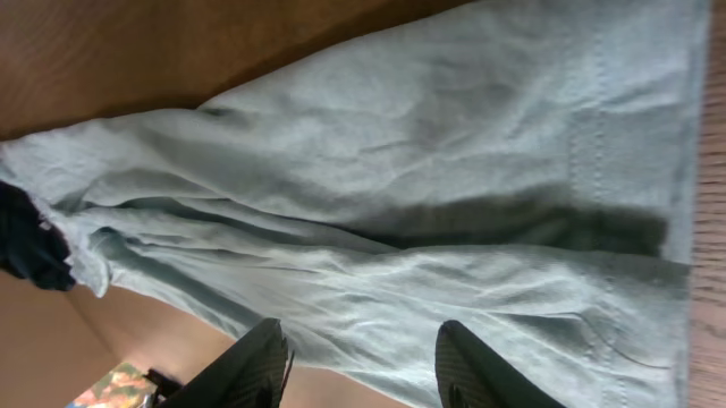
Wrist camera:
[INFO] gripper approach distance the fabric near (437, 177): 2 in
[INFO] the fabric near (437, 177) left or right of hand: Right
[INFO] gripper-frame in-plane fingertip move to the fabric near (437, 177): 1 in to the right, 1 in up
